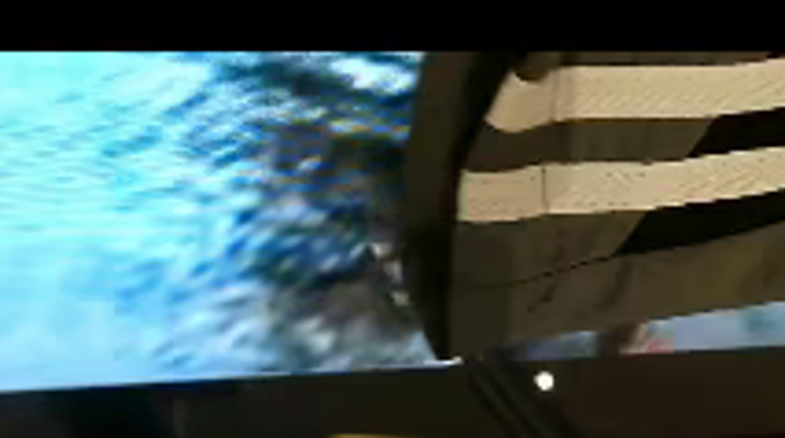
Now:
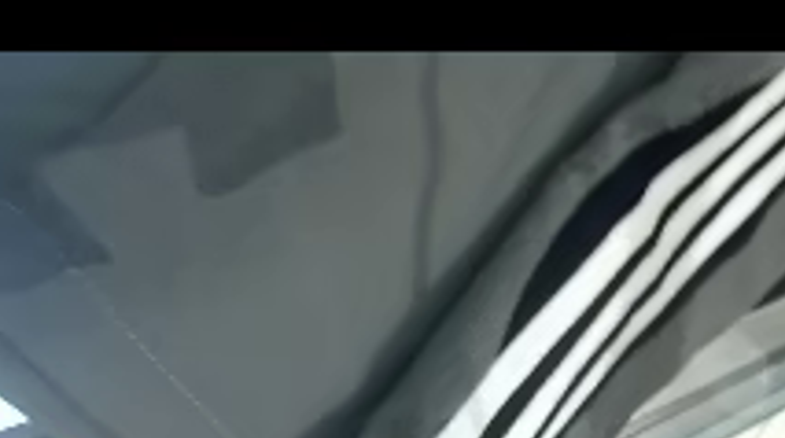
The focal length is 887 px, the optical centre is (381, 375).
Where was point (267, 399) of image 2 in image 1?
out of view
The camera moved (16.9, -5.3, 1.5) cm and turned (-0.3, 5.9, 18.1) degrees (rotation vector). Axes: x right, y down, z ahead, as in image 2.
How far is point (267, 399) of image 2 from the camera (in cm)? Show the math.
In image 1: out of view, so can't triangulate
Depth ~ 26.1 cm
